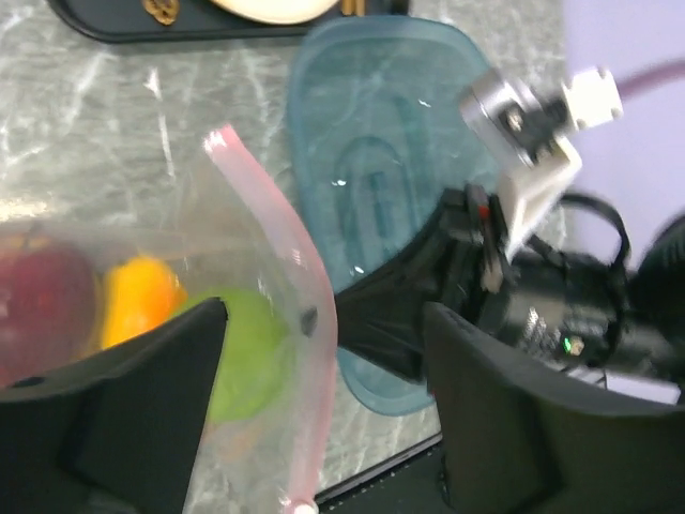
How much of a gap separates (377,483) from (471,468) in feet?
1.425

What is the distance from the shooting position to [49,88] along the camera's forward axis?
0.310 m

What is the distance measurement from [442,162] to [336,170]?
153mm

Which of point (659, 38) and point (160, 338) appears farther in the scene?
point (659, 38)

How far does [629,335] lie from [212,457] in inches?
13.72

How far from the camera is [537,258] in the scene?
0.683ft

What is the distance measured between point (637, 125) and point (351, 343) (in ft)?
2.033

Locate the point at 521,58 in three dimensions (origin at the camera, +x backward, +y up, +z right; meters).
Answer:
(-0.589, 0.286, 0.257)

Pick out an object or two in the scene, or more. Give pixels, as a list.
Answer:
- plate (269, 10)
- red apple (37, 311)

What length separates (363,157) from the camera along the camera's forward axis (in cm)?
45.6

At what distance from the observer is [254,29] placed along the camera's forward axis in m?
0.380

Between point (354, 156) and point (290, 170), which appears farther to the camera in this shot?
point (354, 156)

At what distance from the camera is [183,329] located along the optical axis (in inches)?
4.42

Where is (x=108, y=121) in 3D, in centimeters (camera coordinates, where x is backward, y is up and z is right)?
(-33.0, 11.0, -18.5)

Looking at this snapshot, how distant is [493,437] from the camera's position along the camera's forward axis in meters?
0.084

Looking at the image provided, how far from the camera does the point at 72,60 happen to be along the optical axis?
1.036 ft

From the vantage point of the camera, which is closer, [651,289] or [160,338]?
[160,338]

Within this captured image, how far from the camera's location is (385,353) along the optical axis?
0.244 meters
